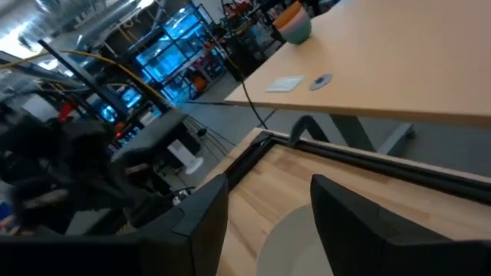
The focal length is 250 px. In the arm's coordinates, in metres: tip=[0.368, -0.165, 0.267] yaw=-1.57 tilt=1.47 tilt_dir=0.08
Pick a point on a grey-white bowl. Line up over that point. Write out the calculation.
Grey-white bowl: at (295, 241)
Where the gripper would land: below the image
Gap right in the image ~ -0.101 m
Gap up in the image ~ 0.185 m
Image right, in the arm's axes = (cos(yaw), sin(yaw)) = (cos(-1.57), sin(-1.57)) = (0.001, -1.000)
Image up, in the arm's axes = (-sin(yaw), cos(yaw)) = (1.000, 0.001)
Move = gap right * image right + gap up * image up = -0.101 * (0.001, -1.000) + 0.185 * (1.000, 0.001) = (0.185, 0.101) m
New position = tip + move = (0.368, -0.165) + (0.185, 0.101) = (0.553, -0.064) m
Distance to move = sqrt(0.185**2 + 0.101**2) = 0.211 m
Lined up to begin with (within 0.02 m)? 0.211 >= 0.02, so no
